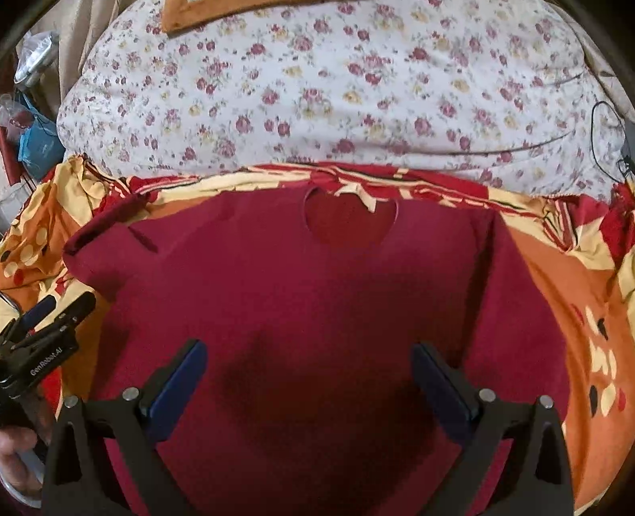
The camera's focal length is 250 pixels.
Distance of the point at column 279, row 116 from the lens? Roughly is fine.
32 cm
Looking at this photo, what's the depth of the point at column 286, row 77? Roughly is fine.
30 cm
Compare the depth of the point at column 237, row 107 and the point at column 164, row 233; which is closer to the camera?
the point at column 164, row 233
